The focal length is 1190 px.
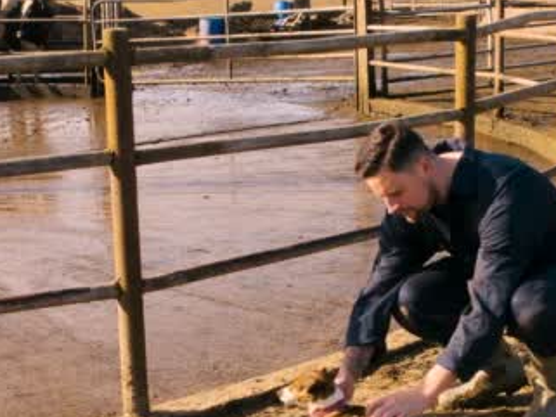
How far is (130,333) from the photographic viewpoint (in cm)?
380

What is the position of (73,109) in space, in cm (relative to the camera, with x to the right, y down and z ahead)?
(-234, -113, 1371)

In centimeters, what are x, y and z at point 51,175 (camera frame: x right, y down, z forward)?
(-166, -24, 876)

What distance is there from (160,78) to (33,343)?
13.0m

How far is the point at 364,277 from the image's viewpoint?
19.0ft

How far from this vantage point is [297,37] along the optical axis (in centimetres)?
1755

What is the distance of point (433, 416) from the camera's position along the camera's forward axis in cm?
368

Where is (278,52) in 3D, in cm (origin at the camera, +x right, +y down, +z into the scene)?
(0, -55, 420)

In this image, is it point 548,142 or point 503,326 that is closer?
point 503,326

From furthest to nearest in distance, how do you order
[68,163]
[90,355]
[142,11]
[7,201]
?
1. [142,11]
2. [7,201]
3. [90,355]
4. [68,163]

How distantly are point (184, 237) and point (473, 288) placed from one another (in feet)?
12.3

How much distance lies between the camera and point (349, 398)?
317 centimetres

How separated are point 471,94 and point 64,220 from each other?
3.17 m

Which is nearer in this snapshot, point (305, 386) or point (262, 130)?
point (305, 386)

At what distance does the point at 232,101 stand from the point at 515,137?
503 cm

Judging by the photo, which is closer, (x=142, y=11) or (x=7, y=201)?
(x=7, y=201)

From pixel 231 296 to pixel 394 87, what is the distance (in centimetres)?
870

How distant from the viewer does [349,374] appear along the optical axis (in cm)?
320

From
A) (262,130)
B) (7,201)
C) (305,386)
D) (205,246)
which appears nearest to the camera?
(305,386)

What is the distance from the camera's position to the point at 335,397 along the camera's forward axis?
309 centimetres

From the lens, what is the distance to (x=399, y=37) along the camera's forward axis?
179 inches

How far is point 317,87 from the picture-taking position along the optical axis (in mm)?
15413

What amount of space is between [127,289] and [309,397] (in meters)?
0.94
